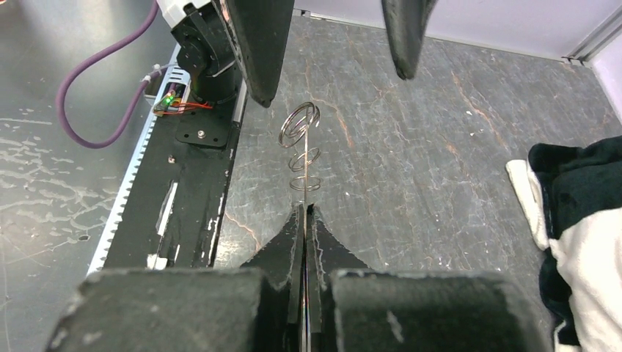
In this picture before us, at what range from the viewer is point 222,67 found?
37.8cm

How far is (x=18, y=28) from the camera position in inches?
19.08

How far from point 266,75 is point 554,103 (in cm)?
66.7

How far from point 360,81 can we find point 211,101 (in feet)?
0.83

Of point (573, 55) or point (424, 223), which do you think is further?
point (573, 55)

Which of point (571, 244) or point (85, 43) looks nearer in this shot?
point (571, 244)

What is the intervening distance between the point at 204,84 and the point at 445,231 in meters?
0.39

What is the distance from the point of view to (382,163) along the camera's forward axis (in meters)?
0.47

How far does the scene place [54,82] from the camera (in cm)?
45.0

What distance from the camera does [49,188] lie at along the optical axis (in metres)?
0.38

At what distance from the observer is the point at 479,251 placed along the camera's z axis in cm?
42.9

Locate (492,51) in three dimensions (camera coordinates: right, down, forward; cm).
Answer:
(37.6, -25.8, 64.7)

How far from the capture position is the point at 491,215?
46.0cm

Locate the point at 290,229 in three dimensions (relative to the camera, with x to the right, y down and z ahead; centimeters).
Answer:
(-0.6, 1.8, 11.1)

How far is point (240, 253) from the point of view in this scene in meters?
0.38

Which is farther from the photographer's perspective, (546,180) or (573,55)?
(573,55)

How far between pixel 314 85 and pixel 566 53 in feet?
2.12

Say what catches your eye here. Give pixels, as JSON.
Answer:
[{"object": "keyring", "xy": [306, 152]}]
